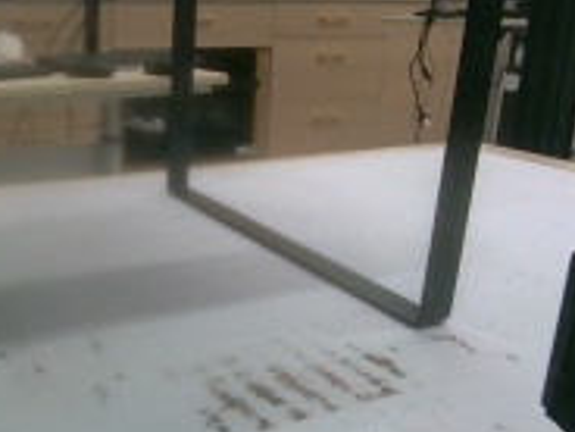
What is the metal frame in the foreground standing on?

The white tabletop

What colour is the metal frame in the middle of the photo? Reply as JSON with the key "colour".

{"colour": "black"}

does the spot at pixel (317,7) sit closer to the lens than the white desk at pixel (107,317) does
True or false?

False

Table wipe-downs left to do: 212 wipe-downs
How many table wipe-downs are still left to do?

212 wipe-downs

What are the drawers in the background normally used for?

They are normally used for storing things.

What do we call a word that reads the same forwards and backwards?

It is called a palindrome.

